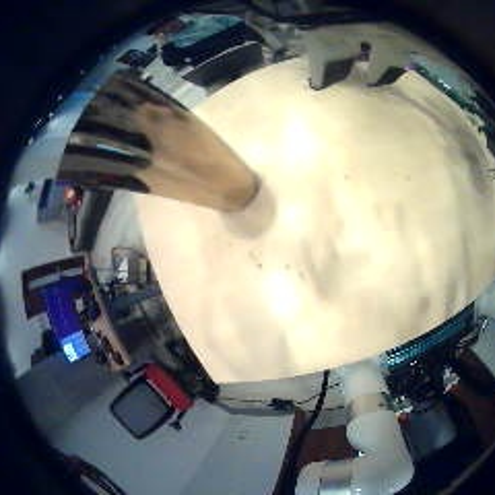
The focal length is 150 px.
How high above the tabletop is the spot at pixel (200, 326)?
0.0 inches
